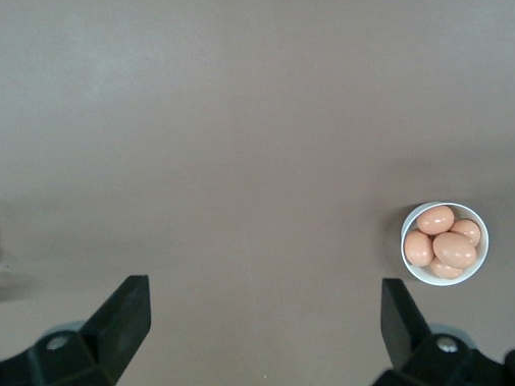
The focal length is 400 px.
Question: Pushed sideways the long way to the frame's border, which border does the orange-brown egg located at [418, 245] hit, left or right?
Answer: left

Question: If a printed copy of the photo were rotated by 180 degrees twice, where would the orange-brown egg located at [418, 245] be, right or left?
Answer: right

